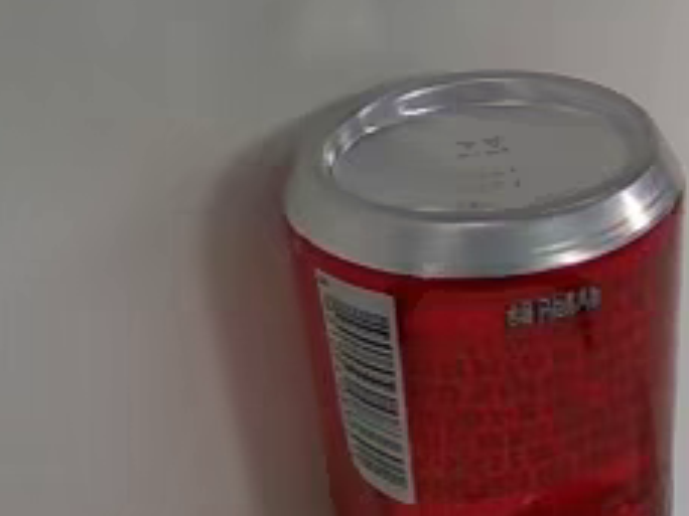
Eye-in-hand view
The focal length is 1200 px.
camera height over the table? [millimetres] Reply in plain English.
The lens's height over the table is 130 millimeters.
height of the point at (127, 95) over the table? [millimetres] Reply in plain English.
Measured up from the table, the point at (127, 95) is at 0 millimeters.
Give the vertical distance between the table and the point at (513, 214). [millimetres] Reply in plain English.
Relative to the table, the height of the point at (513, 214) is 42 millimeters.
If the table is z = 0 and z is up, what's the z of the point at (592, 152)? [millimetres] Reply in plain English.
Measured up from the table, the point at (592, 152) is at 37 millimeters.
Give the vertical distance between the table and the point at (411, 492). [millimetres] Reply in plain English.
Measured up from the table, the point at (411, 492) is at 35 millimeters.
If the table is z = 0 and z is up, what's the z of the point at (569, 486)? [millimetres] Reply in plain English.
The point at (569, 486) is 49 millimeters above the table.
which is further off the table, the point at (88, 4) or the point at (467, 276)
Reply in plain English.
The one that's higher is the point at (467, 276).
